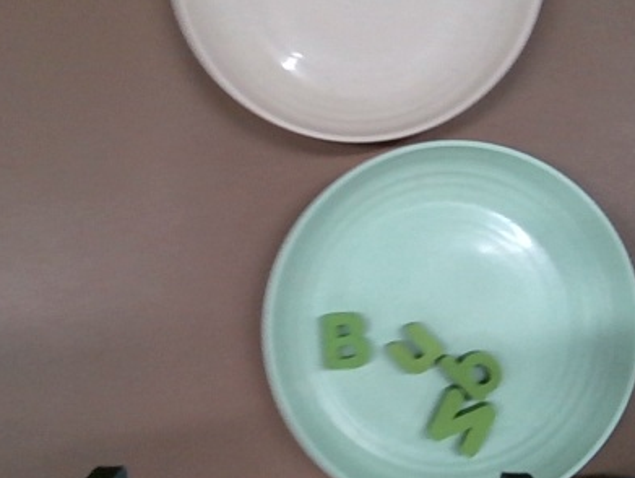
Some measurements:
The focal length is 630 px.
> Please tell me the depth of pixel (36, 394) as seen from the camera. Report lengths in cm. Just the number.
36.3
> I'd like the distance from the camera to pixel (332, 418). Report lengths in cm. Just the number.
34.0
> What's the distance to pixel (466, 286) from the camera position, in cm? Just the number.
34.4
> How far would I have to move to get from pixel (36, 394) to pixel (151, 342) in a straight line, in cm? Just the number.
7.3
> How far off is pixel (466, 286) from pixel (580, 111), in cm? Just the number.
11.7
